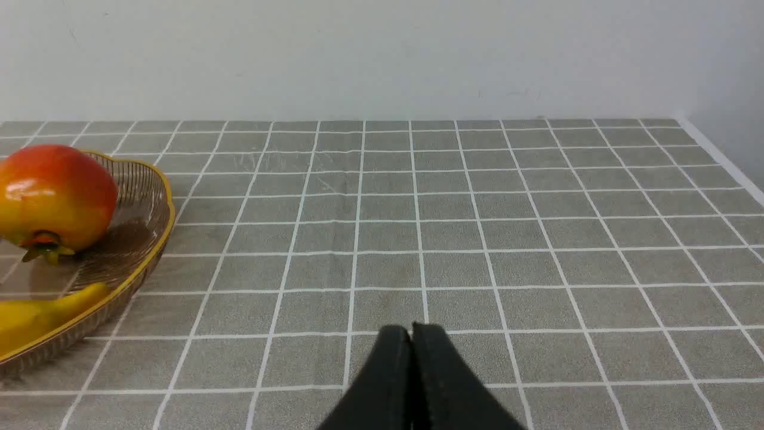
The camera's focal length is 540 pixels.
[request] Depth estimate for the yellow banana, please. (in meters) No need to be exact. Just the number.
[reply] 0.30
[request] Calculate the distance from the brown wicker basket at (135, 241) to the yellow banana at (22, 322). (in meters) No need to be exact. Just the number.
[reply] 0.12
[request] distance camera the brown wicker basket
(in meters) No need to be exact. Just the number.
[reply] 0.41
